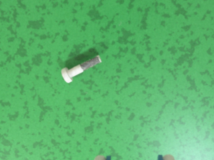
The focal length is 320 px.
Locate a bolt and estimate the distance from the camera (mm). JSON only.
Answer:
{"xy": [80, 69], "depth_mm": 237}

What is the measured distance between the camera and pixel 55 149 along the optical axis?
10.54 inches

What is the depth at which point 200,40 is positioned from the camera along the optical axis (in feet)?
0.789

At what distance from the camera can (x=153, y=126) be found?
26.2 centimetres

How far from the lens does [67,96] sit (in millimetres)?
253

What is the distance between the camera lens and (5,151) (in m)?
0.268
